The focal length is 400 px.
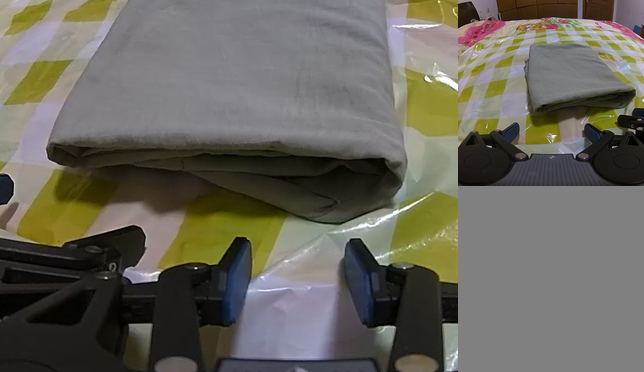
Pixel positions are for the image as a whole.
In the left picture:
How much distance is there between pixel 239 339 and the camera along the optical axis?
0.15 m

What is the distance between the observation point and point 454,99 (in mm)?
223

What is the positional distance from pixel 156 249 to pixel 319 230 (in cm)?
8.3

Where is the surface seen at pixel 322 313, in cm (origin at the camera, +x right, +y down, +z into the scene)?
(3.5, 5.0, 15.1)

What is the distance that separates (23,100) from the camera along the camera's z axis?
0.32 metres

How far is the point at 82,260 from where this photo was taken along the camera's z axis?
12.7 cm

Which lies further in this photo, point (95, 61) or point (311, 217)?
point (95, 61)

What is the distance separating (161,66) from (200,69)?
1.02 inches

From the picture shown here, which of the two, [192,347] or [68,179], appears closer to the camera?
[192,347]

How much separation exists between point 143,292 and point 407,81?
0.22 meters

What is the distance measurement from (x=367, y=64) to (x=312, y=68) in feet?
0.11

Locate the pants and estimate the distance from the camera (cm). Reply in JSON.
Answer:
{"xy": [241, 72], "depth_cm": 23.7}

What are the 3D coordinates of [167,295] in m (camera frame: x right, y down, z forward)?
(-0.013, 0.023, 0.083)

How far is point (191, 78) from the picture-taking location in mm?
237

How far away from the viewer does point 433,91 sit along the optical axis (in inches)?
9.01

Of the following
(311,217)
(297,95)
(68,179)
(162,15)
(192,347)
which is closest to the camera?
(192,347)

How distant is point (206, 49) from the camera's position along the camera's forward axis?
0.26m

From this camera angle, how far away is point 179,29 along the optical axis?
0.892ft
